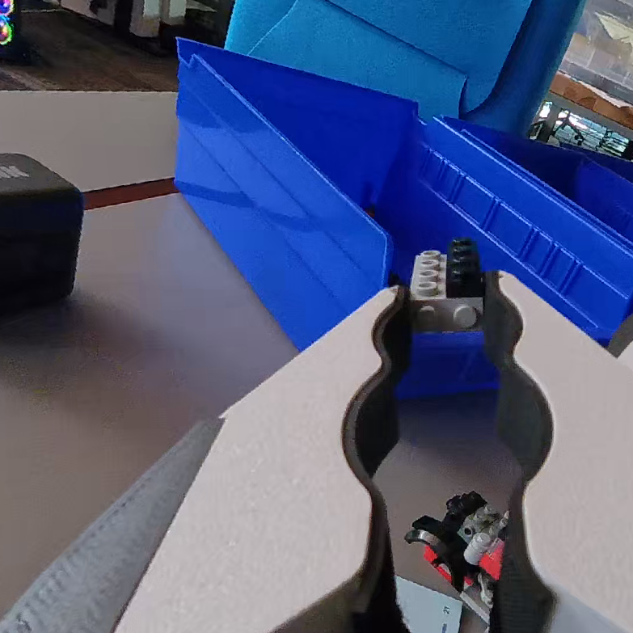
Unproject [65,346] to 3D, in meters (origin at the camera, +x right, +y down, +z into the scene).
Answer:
(-0.108, 0.015, 0.328)

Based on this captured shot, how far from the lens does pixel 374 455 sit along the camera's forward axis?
105mm

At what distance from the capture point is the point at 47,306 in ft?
1.15

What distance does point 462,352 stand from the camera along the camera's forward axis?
0.33 meters

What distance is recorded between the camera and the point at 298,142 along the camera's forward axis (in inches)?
21.90

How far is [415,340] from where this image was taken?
12.24 inches

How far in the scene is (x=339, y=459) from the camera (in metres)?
0.09

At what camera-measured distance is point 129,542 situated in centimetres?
8.0

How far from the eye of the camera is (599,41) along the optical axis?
163.8 centimetres

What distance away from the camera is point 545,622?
64 millimetres
